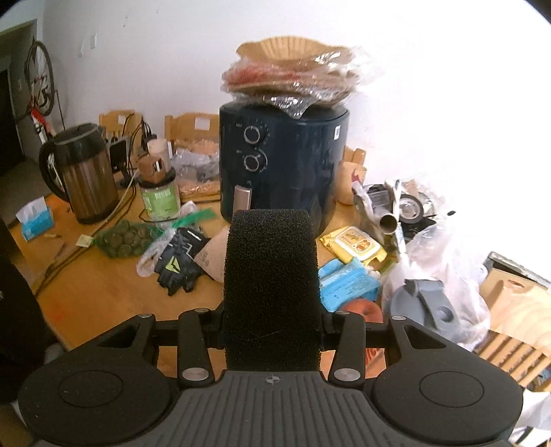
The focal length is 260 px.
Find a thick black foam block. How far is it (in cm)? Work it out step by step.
Pixel: (272, 285)
Edge pixels: (224, 290), (319, 290)
Apparent size = 319 − 224 = 95 px
Actual size ≈ 3.6 cm
Distance = focal length × actual size / apparent size = 260 × 3.6 / 95 = 9.9 cm
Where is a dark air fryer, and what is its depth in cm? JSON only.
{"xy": [282, 165], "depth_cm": 44.3}
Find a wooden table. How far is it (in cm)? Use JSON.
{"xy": [96, 296], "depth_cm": 42.4}
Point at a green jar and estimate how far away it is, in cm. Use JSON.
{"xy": [160, 199], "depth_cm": 56.5}
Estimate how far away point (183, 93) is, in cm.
88.7
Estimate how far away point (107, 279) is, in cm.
45.9
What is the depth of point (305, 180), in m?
0.458
